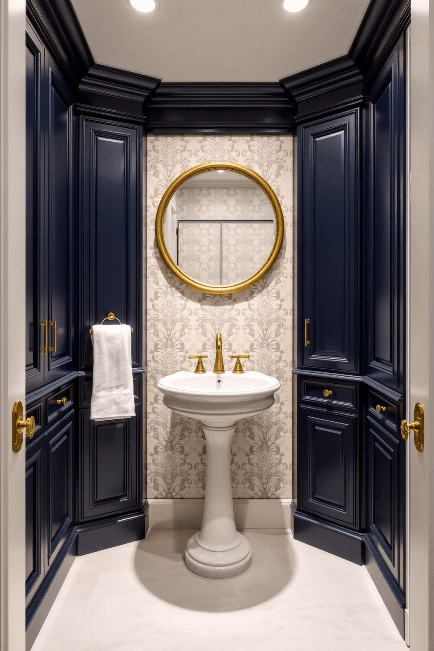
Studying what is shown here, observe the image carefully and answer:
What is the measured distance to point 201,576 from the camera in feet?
6.31

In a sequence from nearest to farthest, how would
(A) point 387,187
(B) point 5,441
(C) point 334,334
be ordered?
1. (B) point 5,441
2. (A) point 387,187
3. (C) point 334,334

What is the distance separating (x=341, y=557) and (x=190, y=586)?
2.55ft

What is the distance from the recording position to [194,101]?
2.28m

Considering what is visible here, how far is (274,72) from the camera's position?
2.13 meters

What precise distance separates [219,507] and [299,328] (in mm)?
1002

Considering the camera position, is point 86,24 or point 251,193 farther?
point 251,193

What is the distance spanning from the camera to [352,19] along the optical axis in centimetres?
174

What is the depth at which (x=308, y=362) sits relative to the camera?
2215 mm

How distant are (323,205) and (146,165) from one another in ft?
3.33

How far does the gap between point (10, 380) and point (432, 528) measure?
3.03ft

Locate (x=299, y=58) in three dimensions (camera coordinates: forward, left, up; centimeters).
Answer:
(202, -40, 130)

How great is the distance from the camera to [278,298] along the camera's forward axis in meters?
2.37

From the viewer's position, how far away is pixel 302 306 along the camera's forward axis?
2242 millimetres

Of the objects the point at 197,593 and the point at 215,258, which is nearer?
the point at 197,593

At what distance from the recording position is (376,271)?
1896mm

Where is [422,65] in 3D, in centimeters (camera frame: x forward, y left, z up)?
(87, -43, 55)

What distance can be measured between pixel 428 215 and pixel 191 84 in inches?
72.3

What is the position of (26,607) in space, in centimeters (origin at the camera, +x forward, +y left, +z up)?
(147, 68, -100)

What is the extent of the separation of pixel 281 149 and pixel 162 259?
0.92 meters

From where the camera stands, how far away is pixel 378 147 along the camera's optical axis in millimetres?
1866

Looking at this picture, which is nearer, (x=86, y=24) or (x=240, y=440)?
(x=86, y=24)

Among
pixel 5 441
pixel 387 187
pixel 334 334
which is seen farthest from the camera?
pixel 334 334
